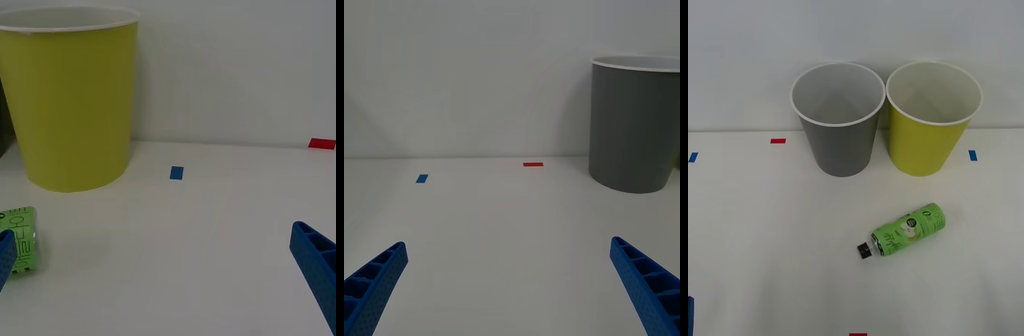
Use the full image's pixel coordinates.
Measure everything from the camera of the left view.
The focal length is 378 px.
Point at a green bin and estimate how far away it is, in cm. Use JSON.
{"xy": [70, 110], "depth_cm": 46.3}
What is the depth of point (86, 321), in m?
0.34
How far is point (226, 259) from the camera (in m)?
0.41
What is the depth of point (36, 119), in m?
0.47
